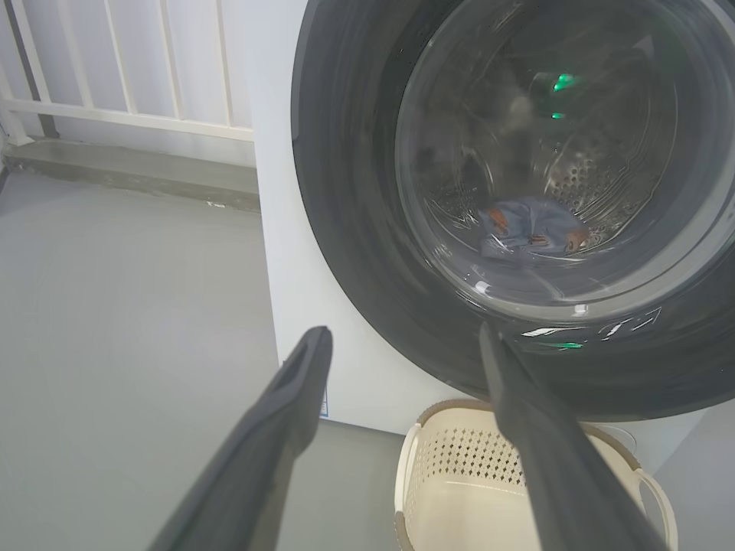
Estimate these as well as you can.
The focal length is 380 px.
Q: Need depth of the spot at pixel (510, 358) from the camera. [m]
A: 0.085 meters.
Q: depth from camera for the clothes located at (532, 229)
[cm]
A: 46.2 centimeters.
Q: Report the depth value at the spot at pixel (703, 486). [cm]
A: 52.2 centimeters.
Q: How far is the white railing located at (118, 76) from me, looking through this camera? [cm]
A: 133.6 centimeters.
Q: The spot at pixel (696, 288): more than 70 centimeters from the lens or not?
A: No.
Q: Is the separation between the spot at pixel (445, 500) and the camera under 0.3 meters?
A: No.
